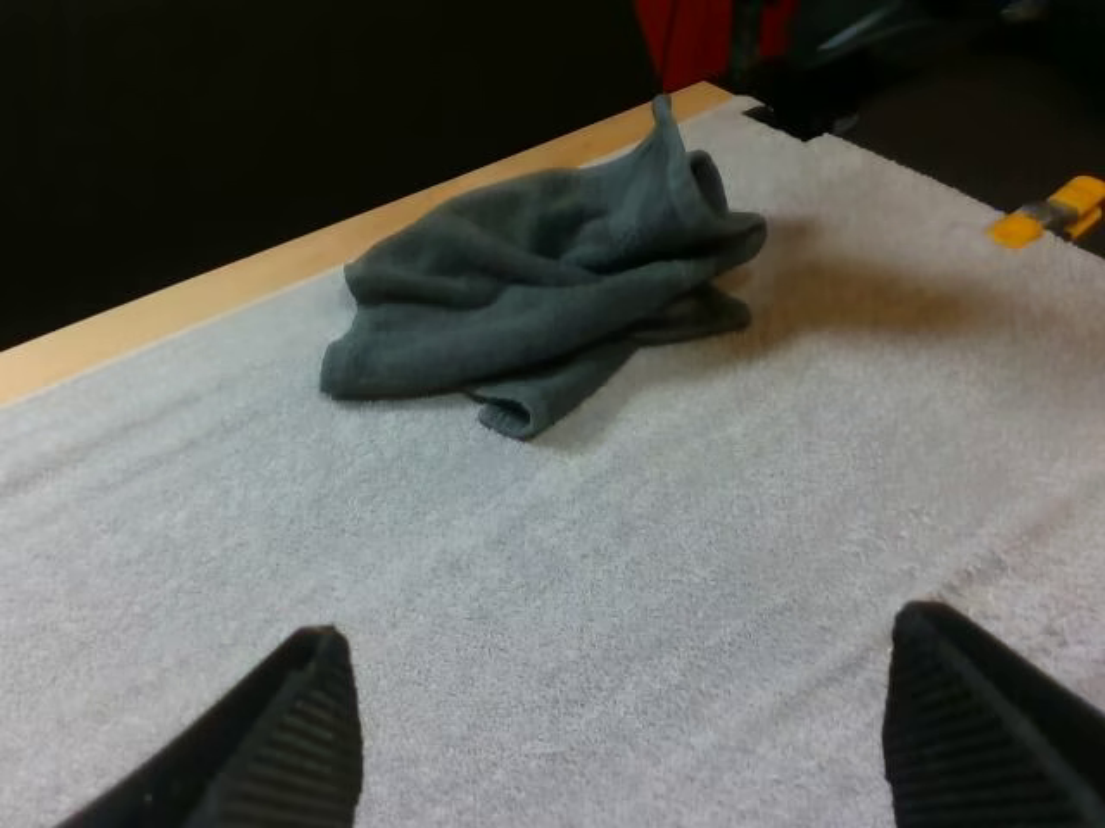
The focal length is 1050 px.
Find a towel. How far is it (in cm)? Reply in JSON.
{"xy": [553, 285], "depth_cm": 66.0}
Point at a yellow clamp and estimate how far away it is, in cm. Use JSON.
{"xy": [1048, 211], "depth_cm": 73.0}
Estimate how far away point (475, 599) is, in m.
0.504
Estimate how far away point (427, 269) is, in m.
0.661
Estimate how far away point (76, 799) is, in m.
0.434
